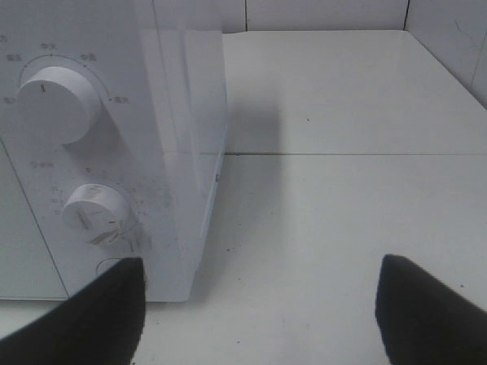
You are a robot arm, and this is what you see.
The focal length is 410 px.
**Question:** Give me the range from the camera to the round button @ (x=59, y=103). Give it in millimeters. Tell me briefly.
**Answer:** I'd say 205mm.

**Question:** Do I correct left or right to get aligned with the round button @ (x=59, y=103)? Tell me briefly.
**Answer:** Should be left.

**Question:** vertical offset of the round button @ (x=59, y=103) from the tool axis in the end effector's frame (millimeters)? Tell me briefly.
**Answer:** A correction of 35mm up.

